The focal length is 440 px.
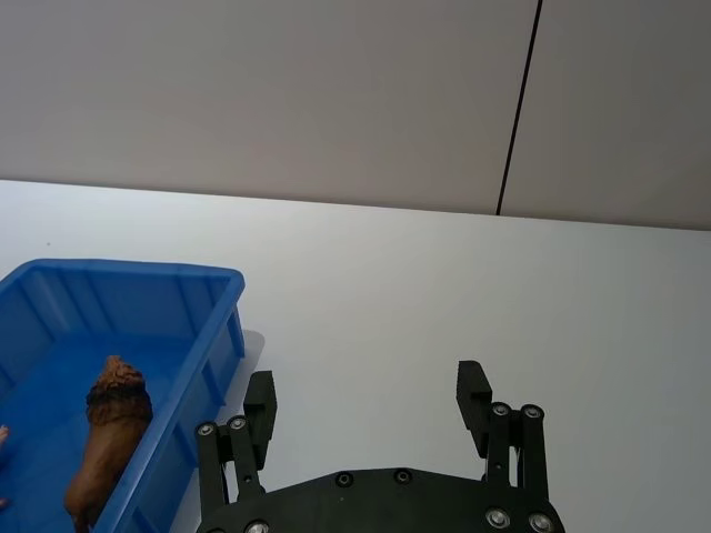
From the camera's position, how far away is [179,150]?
54.0 cm

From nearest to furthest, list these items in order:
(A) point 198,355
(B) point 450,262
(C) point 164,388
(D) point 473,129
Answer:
1. (A) point 198,355
2. (C) point 164,388
3. (B) point 450,262
4. (D) point 473,129

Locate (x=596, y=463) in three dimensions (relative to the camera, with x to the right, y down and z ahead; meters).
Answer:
(0.155, 0.126, 0.277)

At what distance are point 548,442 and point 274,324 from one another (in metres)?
0.228

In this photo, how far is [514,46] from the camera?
0.416 metres

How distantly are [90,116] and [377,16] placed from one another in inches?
14.31

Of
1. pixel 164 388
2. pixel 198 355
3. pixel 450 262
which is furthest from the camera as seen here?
pixel 450 262

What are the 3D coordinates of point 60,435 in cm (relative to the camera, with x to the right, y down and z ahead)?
(-19.8, 11.4, 29.2)

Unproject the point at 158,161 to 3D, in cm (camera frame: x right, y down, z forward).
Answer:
(-24.8, -13.4, 55.3)

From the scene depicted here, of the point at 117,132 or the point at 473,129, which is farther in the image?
the point at 117,132

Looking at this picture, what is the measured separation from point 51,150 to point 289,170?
0.318 meters

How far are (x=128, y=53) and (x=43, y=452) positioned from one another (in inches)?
16.07

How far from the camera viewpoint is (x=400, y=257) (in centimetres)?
44.9

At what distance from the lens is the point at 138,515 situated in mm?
204

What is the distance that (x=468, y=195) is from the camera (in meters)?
0.517

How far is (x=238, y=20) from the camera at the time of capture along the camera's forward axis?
0.445 m

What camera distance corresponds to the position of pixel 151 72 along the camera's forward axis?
19.12 inches

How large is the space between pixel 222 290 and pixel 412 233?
23.0cm

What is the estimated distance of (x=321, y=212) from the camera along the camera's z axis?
51.9 cm

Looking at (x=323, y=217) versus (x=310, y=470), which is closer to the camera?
(x=310, y=470)

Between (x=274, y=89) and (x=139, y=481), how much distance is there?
16.00 inches

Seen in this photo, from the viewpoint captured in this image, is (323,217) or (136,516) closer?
(136,516)

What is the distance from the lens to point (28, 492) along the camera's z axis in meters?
0.263
